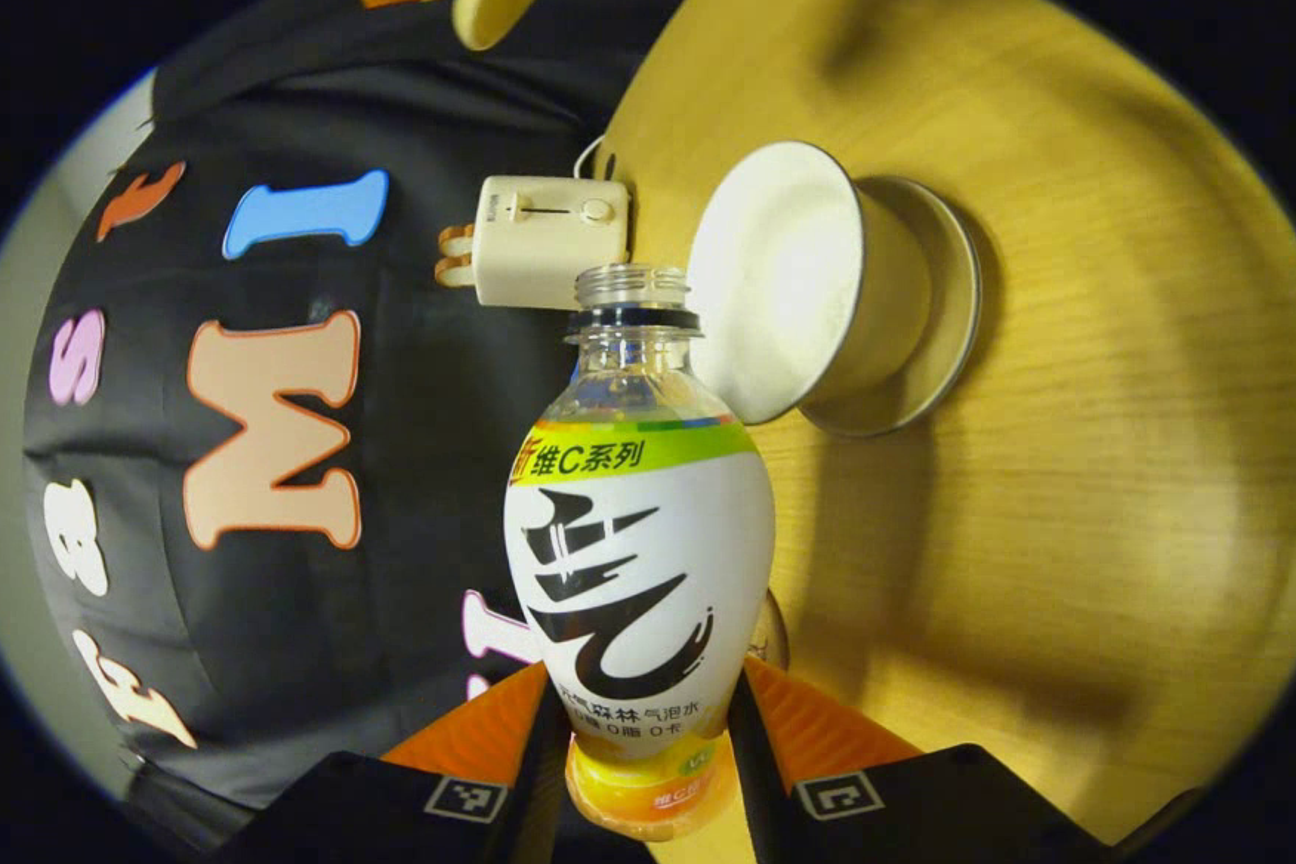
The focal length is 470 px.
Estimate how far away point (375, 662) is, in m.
0.58
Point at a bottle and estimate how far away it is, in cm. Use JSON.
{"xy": [639, 496], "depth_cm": 7.6}
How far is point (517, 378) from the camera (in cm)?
67.5
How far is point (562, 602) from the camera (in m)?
0.08
